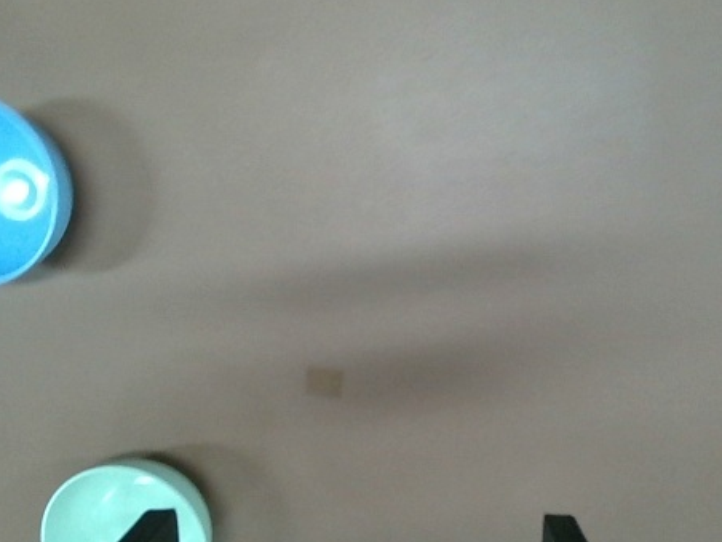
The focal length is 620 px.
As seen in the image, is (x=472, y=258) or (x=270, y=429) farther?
(x=270, y=429)

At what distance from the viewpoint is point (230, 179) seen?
1.609 feet

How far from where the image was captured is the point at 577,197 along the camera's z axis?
1.497ft

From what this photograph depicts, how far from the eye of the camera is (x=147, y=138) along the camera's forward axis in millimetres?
494

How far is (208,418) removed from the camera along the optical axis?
0.521 metres

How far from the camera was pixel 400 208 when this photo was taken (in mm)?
476

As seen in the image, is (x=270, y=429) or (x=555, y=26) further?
(x=270, y=429)

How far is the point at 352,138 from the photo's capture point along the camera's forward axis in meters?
0.473

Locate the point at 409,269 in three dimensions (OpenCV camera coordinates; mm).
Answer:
(39, -1, 481)

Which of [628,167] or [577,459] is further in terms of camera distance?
[577,459]

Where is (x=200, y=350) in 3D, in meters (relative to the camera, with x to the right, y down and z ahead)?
(-0.130, 0.066, 0.514)

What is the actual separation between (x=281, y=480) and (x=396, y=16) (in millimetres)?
379

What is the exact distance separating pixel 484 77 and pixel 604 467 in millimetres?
321

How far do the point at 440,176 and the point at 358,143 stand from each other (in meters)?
0.066

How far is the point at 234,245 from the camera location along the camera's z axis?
19.58 inches

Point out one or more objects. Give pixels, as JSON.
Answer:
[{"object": "green bowl", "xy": [115, 531]}]

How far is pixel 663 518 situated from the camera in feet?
1.577

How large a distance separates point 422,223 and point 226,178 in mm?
156
